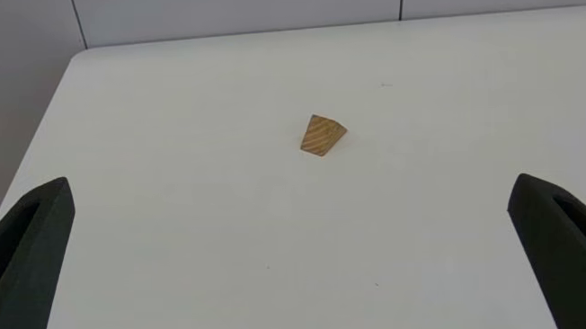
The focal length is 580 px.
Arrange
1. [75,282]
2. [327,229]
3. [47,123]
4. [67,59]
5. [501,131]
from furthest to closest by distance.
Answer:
1. [67,59]
2. [47,123]
3. [501,131]
4. [327,229]
5. [75,282]

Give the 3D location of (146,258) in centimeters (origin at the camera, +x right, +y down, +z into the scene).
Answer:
(-11.4, 7.3, 43.8)

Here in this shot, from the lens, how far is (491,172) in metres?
0.506

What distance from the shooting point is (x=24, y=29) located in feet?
2.333

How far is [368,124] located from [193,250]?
22.2cm

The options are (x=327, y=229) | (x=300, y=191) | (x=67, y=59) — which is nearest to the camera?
(x=327, y=229)

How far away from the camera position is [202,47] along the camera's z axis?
0.713 metres

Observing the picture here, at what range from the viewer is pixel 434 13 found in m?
0.740

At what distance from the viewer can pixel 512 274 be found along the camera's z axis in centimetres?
41.5

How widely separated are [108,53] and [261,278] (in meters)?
0.418

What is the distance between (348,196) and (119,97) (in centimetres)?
29.1

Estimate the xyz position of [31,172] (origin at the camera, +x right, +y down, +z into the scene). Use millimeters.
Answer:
(-244, 7, 529)

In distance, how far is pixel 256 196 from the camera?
490mm

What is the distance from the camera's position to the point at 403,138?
1.801 ft

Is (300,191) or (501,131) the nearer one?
(300,191)

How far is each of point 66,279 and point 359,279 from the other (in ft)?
0.719

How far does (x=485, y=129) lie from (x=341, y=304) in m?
0.249

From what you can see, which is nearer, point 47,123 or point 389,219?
point 389,219

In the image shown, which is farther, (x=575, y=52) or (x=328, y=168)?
(x=575, y=52)

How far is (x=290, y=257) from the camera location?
434 mm

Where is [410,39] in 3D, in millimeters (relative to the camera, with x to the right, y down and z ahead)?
(136, -145, 705)

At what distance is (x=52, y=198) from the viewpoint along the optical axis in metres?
0.107

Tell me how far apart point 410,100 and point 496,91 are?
89mm
